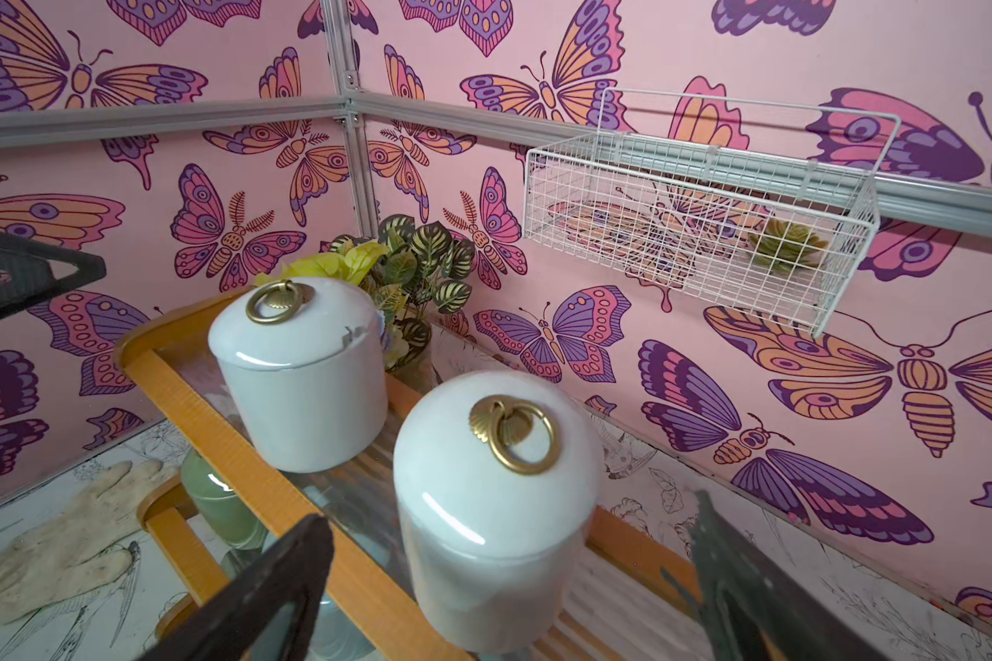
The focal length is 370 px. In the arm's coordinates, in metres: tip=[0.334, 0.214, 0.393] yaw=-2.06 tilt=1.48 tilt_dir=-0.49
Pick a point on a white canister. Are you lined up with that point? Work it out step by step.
White canister: at (492, 514)
Going straight down, the gripper lands at: (507, 585)
Offset right in the image ≈ -0.005 m
Offset up in the image ≈ 0.012 m
Image right, in the arm's axes = (cos(yaw), sin(yaw)) = (cos(-2.06), sin(-2.06)) = (-0.470, -0.883)
Image up, in the arm's axes = (-sin(yaw), cos(yaw)) = (0.883, -0.470)
Move = offset right × image right + offset up × image up = -0.005 × (-0.470, -0.883) + 0.012 × (0.883, -0.470) = (0.013, -0.001) m
New position = tip + move = (0.334, 0.214) + (0.013, -0.001) = (0.347, 0.213) m
Length of the move = √(0.013² + (-0.001)²) = 0.013 m
Lined up (within 0.02 m)? 0.013 < 0.02, so yes
